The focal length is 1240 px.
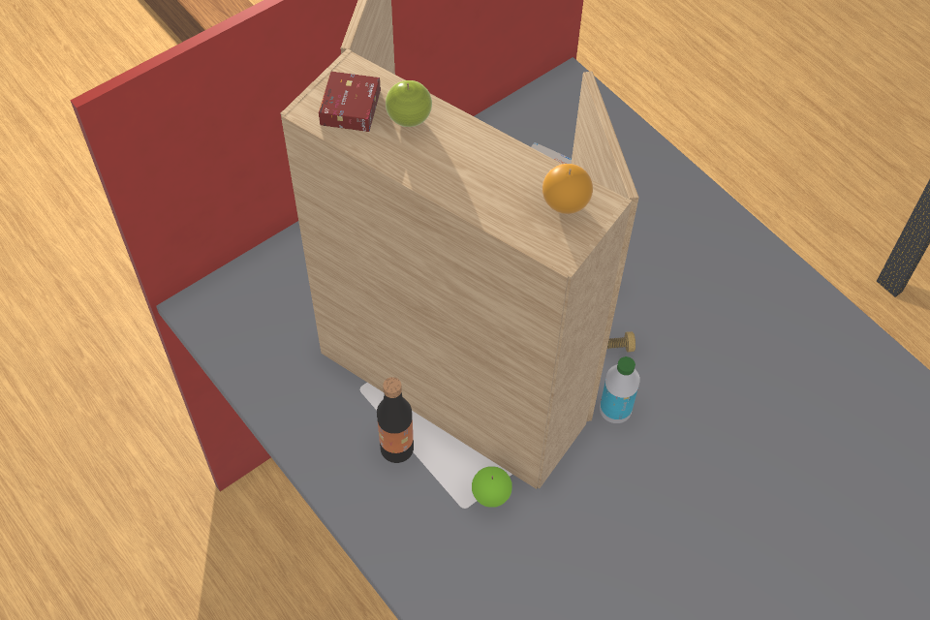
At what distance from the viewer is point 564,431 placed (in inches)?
82.89

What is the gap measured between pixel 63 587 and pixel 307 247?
1387 mm

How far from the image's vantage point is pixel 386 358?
7.083 ft

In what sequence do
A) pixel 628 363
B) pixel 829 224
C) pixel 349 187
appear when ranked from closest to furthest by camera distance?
pixel 349 187, pixel 628 363, pixel 829 224

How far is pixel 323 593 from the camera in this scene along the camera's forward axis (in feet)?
9.665

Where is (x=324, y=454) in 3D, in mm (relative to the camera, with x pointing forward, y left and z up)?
(2208, 252, -259)

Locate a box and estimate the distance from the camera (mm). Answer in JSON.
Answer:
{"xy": [350, 101], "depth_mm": 1741}

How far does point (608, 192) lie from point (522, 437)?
20.82 inches

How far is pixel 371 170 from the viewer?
5.639 ft

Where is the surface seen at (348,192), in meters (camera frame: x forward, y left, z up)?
(1.805, 0.171, 0.172)

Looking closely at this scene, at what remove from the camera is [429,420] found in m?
2.243

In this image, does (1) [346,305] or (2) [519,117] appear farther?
(2) [519,117]

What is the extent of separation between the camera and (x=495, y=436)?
2.118m

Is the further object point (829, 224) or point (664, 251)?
point (829, 224)

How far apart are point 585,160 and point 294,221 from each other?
78.9cm

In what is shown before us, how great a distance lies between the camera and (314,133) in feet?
5.726

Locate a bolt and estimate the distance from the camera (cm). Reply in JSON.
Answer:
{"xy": [624, 342], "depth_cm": 231.1}

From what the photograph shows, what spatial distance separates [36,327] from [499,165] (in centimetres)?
203.2

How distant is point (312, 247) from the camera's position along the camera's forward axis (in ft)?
6.602
